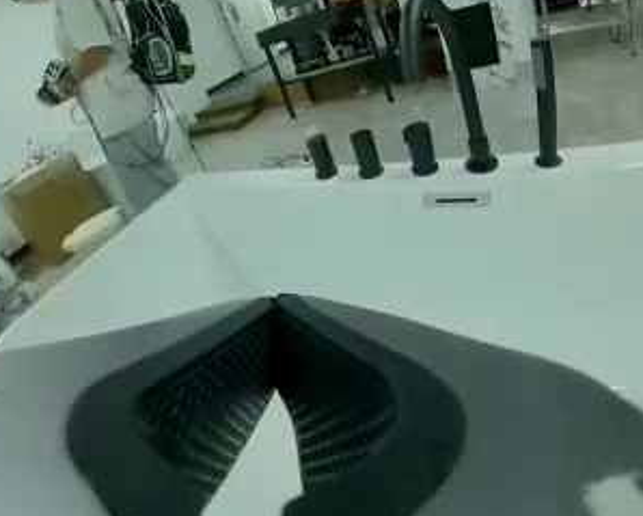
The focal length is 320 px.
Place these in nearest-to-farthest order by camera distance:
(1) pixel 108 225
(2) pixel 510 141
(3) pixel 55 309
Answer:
(3) pixel 55 309 → (1) pixel 108 225 → (2) pixel 510 141

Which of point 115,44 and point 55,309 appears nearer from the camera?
point 55,309

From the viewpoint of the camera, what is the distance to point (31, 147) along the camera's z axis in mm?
1876

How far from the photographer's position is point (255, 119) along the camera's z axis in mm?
3153

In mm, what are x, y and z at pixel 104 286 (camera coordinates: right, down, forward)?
(-511, 97, 717)

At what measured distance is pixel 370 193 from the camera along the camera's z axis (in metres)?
0.612

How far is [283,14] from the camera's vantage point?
7.862 feet

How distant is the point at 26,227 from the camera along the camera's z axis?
183.0 cm

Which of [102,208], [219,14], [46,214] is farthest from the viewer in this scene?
[219,14]

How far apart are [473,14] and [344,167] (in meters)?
1.901

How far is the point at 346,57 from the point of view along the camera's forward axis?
2566 mm

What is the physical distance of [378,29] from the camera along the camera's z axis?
88.54 inches

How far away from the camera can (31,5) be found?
169.3cm

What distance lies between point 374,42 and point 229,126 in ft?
5.843

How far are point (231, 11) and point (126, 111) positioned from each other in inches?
157.76

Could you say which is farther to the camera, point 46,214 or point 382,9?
point 382,9

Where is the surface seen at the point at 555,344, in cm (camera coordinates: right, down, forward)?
(44.9, 19.3, 60.9)

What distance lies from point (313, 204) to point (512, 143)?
4.444ft

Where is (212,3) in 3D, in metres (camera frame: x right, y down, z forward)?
(-1.502, -3.469, 3.448)

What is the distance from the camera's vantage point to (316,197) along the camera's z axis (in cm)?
67.5

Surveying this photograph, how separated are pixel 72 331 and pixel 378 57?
2.490 m

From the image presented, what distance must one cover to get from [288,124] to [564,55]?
2.375 metres

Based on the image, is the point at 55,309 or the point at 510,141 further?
the point at 510,141
